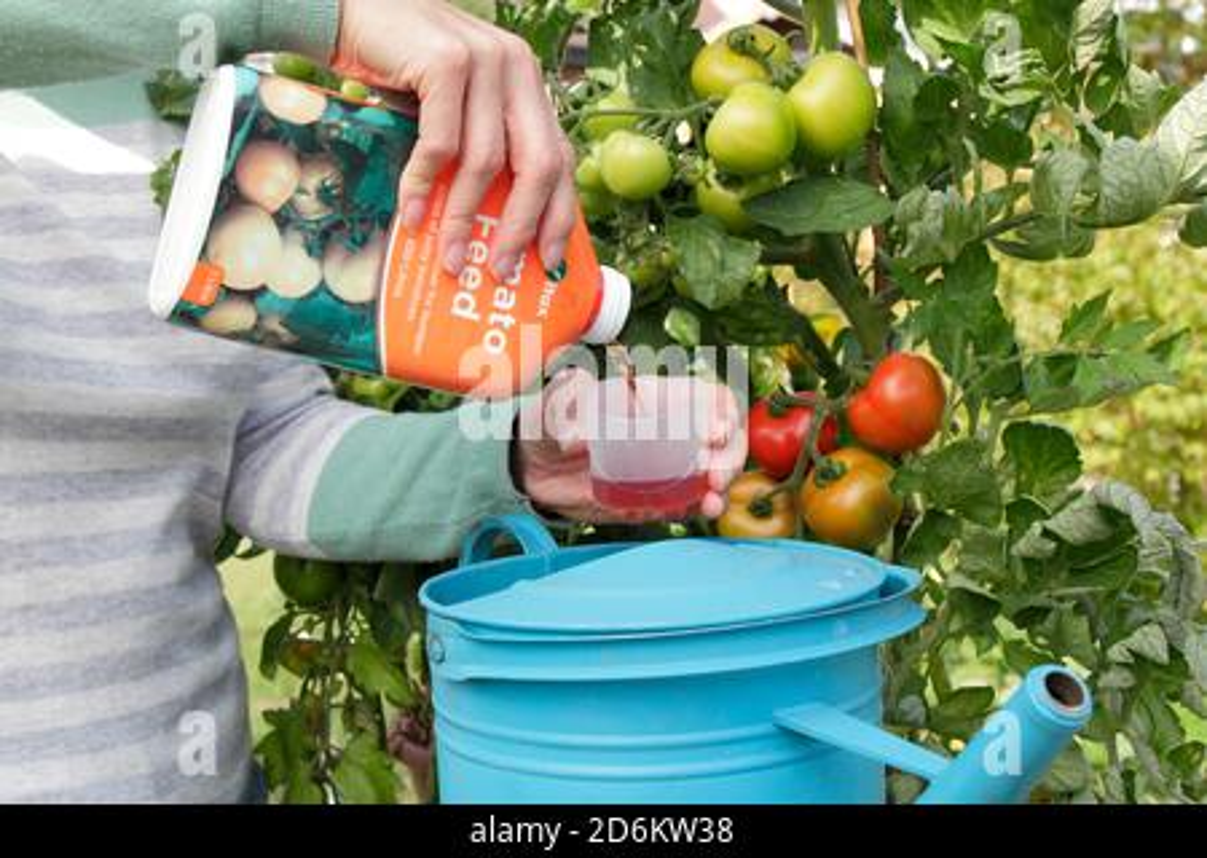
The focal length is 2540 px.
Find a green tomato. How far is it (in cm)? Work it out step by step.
Location: (832, 105)
Endpoints: (830, 156), (838, 52)
Apparent span = √((838 - 830)² + (156 - 52)²) = 104 px
Real span ≈ 4.8 cm
Distance = focal length · real span / apparent span = 2540 · 4.8 / 104 = 117.2 cm
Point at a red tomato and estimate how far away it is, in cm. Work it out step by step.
Location: (899, 406)
Endpoints: (870, 446), (929, 363)
Apparent span = √((929 - 870)² + (446 - 363)²) = 102 px
Real span ≈ 4.8 cm
Distance = focal length · real span / apparent span = 2540 · 4.8 / 102 = 119.5 cm
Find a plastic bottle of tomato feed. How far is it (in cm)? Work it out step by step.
Location: (350, 250)
Endpoints: (178, 170), (607, 341)
Apparent span = √((607 - 178)² + (341 - 170)²) = 462 px
Real span ≈ 19.9 cm
Distance = focal length · real span / apparent span = 2540 · 19.9 / 462 = 109.4 cm
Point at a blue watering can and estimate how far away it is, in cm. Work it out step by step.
Location: (696, 677)
Endpoints: (427, 650), (1087, 714)
Apparent span = √((1087 - 427)² + (714 - 650)²) = 663 px
Real span ≈ 27.8 cm
Distance = focal length · real span / apparent span = 2540 · 27.8 / 663 = 106.5 cm
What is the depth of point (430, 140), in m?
1.028
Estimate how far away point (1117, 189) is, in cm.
111.8
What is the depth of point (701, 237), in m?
1.204
